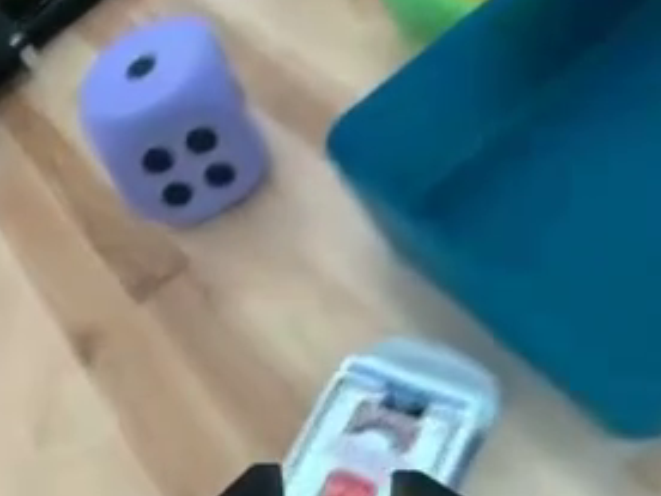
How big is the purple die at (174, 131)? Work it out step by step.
True size ≈ 10.6 cm
Opposite edges: (126, 34), (216, 214)
Apparent size = √((216 − 126)² + (214 − 34)²) = 201 px
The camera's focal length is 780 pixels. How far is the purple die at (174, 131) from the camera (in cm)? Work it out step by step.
Distance from the camera = focal length × true size / apparent size = 780 × 10.6 / 201 = 41.1 cm
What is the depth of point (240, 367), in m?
0.39
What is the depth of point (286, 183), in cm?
43.5
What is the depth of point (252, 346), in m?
0.39
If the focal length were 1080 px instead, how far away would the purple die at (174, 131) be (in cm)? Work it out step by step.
Distance from the camera = focal length × true size / apparent size = 1080 × 10.6 / 201 = 57.0 cm
